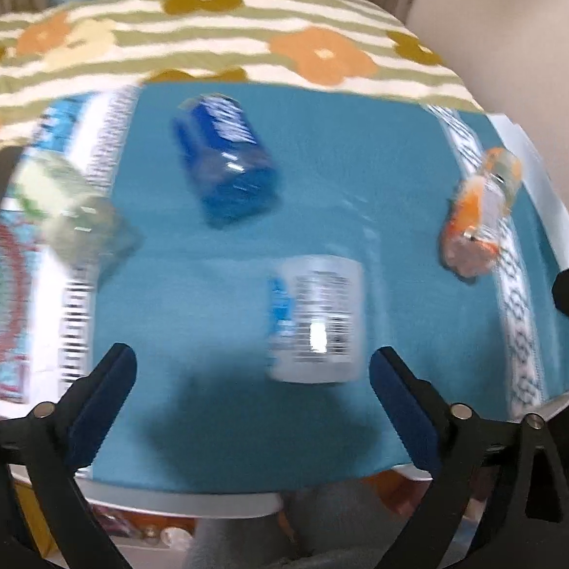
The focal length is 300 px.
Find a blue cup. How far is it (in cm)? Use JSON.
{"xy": [228, 171], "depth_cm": 19.6}
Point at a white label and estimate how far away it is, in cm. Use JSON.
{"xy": [315, 319], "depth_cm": 16.6}
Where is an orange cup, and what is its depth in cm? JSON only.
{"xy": [477, 219], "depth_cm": 20.7}
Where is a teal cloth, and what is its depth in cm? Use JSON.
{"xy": [355, 161], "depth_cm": 28.0}
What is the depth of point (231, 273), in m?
0.233
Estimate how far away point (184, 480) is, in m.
0.175
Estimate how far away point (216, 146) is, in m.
0.199
